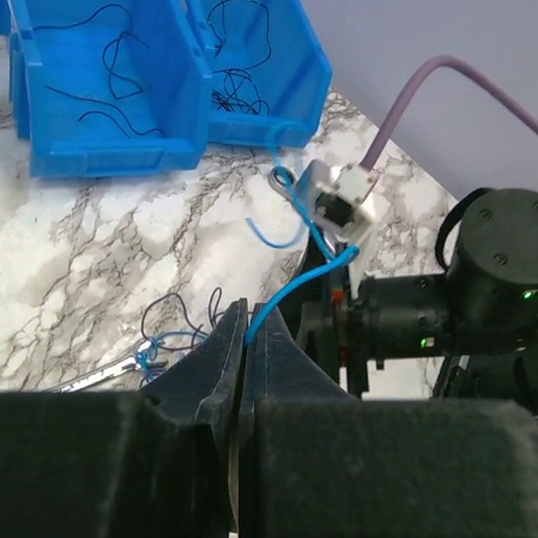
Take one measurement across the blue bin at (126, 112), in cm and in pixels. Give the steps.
Actual size ≈ 15.8 cm
Opposite edges: (11, 70), (210, 70)
Size in pixels = 210 - 11 = 199 px
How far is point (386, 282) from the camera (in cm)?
31.1
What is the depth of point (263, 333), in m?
0.11
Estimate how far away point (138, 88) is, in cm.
51.4
